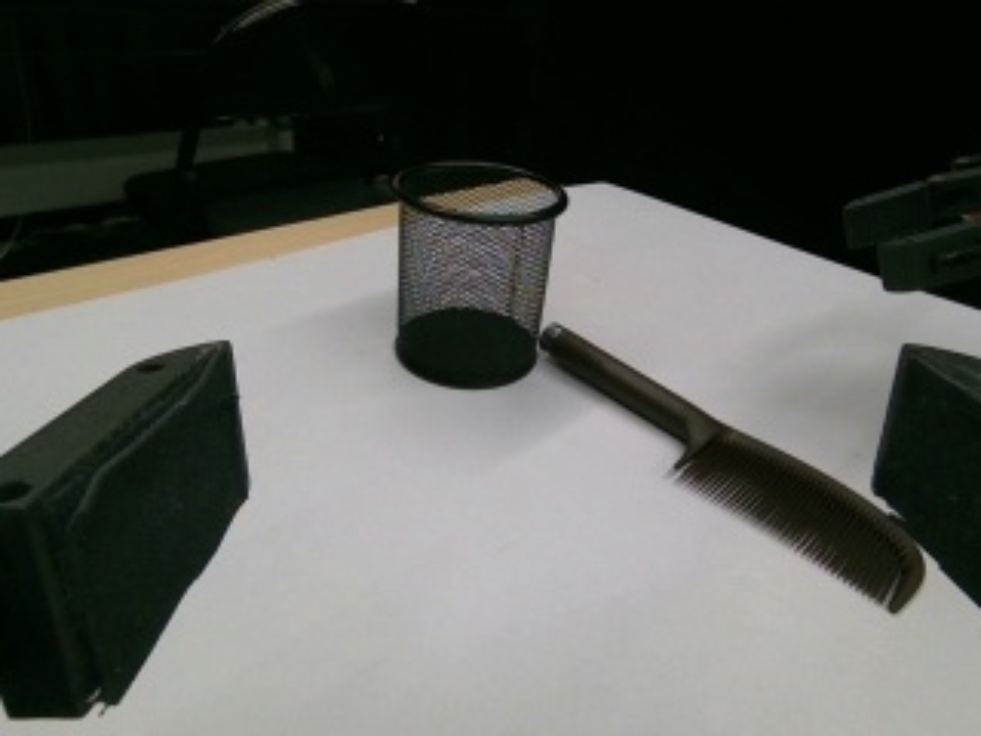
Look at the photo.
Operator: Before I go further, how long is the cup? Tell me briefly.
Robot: Around 0.128 meters, longest side.
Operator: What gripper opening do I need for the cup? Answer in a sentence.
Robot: I'd say 0.076 meters.
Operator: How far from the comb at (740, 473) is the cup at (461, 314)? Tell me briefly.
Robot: Best guess: 0.158 meters.
